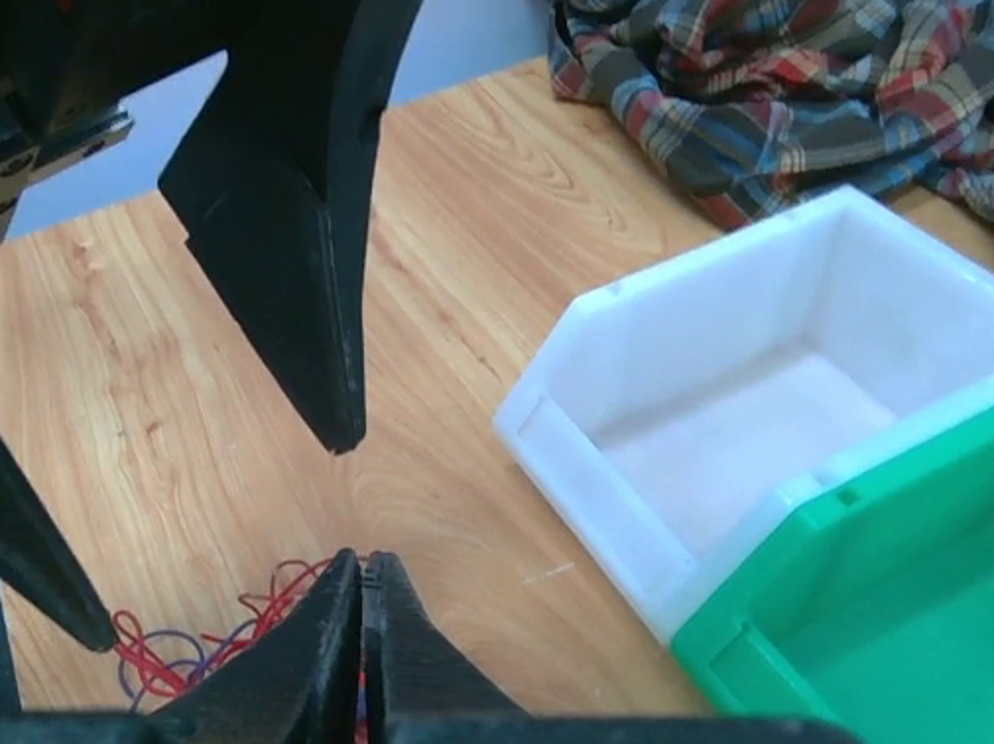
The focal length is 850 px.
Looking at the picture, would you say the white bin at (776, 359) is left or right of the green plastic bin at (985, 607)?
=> Left.
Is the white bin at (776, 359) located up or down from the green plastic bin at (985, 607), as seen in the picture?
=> Up.
